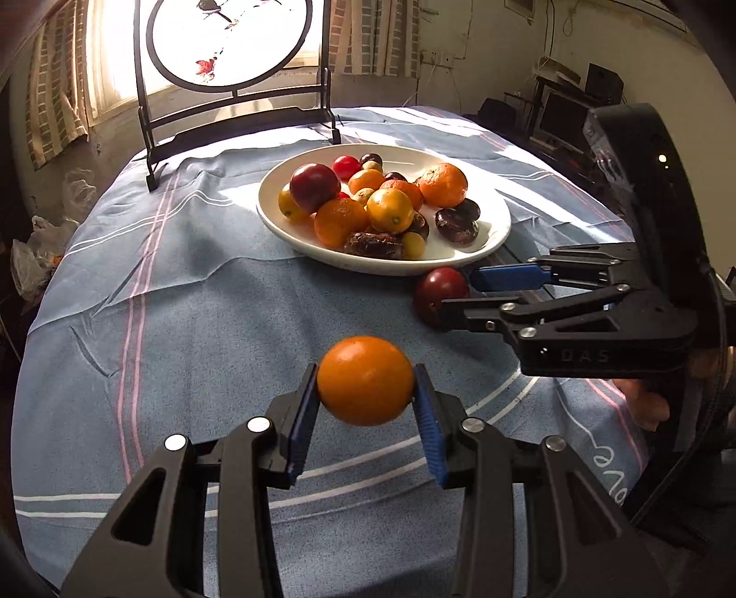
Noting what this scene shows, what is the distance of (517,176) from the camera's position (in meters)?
0.42

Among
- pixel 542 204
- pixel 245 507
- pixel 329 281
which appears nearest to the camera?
pixel 245 507

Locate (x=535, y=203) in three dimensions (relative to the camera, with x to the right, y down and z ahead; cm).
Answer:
(26.0, -15.1, 35.7)

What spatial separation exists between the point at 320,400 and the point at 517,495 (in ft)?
0.40

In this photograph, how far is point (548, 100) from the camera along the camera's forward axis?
1.07 meters

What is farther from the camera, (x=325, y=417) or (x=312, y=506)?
(x=325, y=417)

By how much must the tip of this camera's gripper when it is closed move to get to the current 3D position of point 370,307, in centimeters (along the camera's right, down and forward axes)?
(0.4, -3.1, 7.3)

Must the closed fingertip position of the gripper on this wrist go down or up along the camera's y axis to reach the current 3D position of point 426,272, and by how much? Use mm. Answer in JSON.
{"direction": "up", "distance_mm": 56}

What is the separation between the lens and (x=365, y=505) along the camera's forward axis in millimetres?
116

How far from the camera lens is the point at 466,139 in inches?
21.43

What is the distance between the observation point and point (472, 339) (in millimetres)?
189

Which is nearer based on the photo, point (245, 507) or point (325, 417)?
point (245, 507)

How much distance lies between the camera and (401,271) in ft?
0.62

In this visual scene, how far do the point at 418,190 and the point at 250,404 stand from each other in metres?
0.23

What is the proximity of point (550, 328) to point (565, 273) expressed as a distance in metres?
0.08

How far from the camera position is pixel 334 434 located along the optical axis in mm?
142

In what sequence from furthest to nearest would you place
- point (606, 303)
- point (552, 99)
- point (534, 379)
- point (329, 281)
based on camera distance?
point (552, 99) → point (329, 281) → point (534, 379) → point (606, 303)

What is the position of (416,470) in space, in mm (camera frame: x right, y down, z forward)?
(27, 90, 130)

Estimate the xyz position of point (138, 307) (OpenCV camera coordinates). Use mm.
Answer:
(-195, 5, 186)

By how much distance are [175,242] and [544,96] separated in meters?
1.90

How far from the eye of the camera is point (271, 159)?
40.0 centimetres

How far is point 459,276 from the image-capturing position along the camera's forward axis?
18.3cm

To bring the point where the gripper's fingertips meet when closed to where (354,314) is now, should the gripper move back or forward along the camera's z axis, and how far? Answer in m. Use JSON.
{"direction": "forward", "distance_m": 0.068}

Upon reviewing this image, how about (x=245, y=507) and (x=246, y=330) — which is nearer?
(x=245, y=507)

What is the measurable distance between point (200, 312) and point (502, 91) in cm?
180.7

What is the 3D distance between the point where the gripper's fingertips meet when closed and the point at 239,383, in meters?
0.08

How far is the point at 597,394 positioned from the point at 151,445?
1.006 ft
